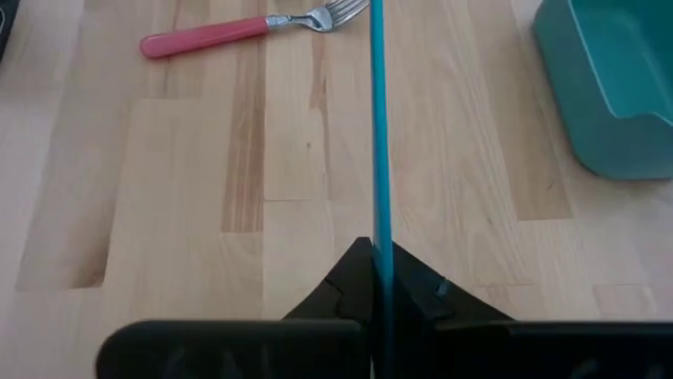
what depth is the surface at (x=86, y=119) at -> Around 23 cm.
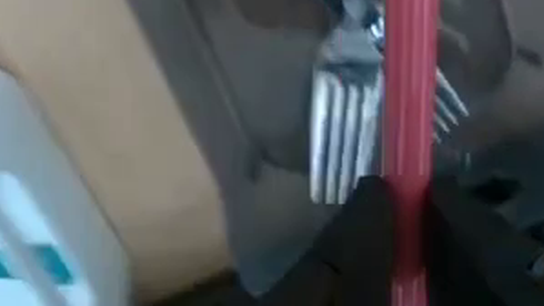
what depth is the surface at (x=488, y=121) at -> Around 25 cm.
